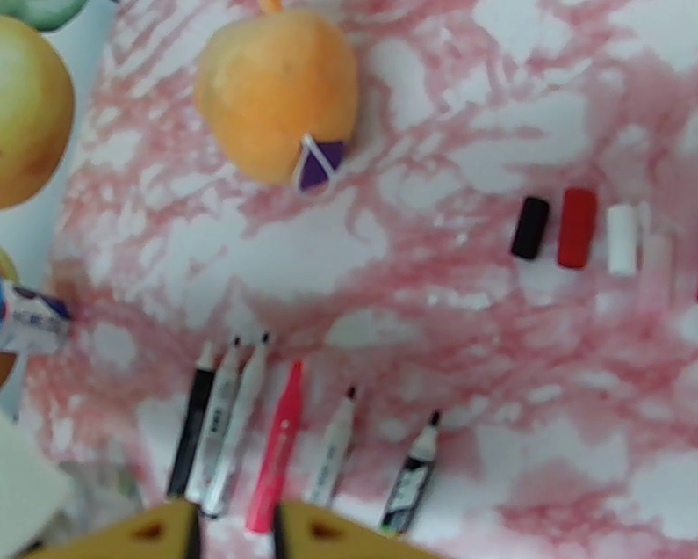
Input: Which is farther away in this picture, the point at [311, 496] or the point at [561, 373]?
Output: the point at [311, 496]
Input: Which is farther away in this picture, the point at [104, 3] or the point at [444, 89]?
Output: the point at [104, 3]
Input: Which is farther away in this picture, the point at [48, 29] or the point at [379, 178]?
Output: the point at [48, 29]
